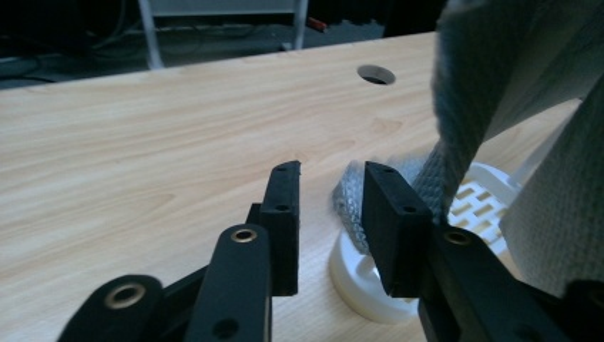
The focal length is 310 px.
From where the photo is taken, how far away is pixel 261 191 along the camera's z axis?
22.9cm

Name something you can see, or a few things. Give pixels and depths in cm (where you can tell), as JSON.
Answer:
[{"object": "cloth", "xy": [483, 70]}, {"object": "tray", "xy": [356, 274], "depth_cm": 16.6}]

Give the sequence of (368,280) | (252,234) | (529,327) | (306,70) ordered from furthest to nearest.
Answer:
1. (306,70)
2. (368,280)
3. (252,234)
4. (529,327)

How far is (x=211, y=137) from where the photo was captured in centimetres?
26.3

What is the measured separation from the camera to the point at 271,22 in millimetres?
1934

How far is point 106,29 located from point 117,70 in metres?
0.264

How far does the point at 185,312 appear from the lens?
6.3cm

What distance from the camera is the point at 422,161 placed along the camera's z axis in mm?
277

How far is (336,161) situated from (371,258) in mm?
111

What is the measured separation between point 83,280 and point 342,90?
287 millimetres

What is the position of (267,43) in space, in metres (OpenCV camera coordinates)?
(-0.196, -0.740, 1.793)

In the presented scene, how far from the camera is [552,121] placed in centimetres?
36.7

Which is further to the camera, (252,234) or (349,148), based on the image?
(349,148)

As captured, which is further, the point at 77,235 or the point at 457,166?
the point at 77,235

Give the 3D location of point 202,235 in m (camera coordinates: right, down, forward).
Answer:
(-0.063, 0.042, 0.197)

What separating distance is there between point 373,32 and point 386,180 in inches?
95.78

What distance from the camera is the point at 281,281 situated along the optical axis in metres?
0.079

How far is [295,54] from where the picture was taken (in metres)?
0.391
